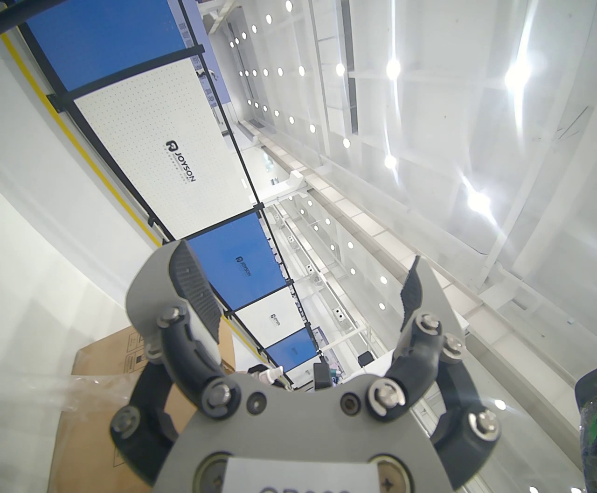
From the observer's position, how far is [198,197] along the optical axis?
90.07 inches

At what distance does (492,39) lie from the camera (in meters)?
2.844

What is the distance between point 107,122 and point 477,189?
5575 mm

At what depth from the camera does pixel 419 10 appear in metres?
3.370

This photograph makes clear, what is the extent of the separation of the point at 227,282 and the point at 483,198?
4887 mm

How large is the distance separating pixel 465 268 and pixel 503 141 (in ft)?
9.198

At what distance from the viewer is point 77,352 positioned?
331mm

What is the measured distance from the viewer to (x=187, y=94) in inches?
69.53

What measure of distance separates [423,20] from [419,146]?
2200mm

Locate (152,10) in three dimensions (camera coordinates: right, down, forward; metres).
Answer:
(-1.068, -1.650, 1.394)

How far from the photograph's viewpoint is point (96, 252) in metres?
1.369

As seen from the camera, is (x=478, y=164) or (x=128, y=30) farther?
(x=478, y=164)

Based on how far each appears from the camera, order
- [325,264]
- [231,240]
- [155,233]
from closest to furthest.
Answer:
[155,233], [231,240], [325,264]

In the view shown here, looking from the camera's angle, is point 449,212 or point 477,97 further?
point 449,212

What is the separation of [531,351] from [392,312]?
3.142m

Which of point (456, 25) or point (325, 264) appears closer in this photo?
point (456, 25)

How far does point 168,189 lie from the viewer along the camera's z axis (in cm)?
212.7

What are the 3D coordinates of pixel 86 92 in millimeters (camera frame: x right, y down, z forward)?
(-1621, -1143, 1509)

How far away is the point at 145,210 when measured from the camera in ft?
7.321

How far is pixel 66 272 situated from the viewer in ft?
1.311

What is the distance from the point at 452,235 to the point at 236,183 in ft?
16.139

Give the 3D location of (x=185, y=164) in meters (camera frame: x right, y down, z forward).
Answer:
(-1.120, -0.775, 2.063)

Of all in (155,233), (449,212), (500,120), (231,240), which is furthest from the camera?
(449,212)
